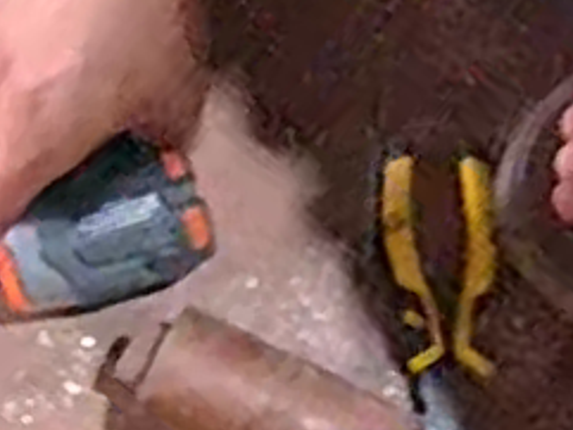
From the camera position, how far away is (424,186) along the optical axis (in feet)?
2.196

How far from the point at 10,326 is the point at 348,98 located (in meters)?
0.193

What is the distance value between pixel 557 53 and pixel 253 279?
0.178 metres

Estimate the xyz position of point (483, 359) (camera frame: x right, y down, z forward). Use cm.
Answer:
(8.6, 6.4, 64.7)

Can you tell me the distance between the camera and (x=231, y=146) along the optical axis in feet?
2.180

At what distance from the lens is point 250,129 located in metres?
0.666

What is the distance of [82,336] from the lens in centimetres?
64.2

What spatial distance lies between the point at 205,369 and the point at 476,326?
136mm

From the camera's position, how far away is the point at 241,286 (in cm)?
65.8

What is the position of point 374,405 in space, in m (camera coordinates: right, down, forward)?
(0.036, 0.080, 0.609)

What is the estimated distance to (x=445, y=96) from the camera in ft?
2.226

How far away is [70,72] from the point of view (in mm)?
555

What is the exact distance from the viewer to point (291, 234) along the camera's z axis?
2.202 ft

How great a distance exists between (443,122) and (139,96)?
0.575 feet

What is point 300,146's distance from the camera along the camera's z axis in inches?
26.52

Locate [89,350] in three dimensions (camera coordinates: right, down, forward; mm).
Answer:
(-91, 63, 641)

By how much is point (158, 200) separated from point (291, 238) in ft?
0.291
